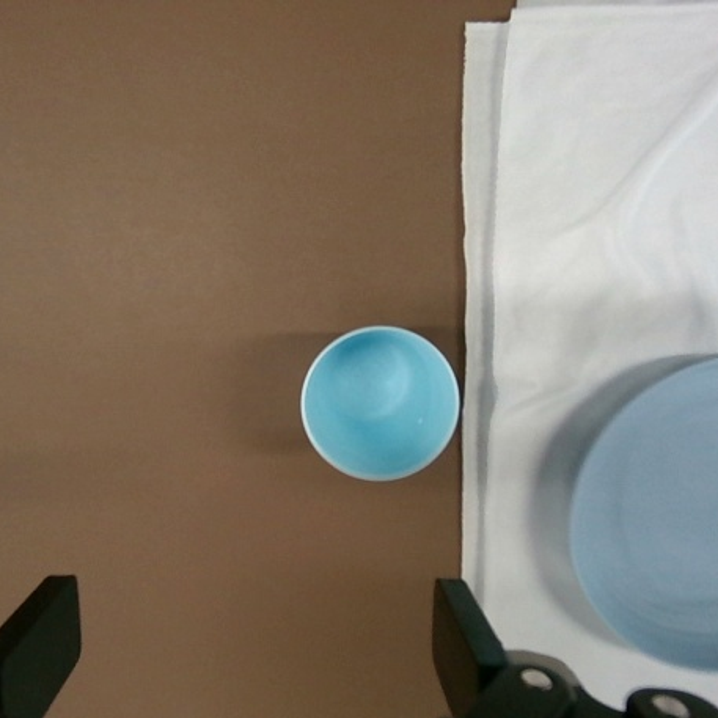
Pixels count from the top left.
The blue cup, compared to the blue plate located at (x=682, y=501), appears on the left side in the image.
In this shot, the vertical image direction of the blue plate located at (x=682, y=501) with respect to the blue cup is down.
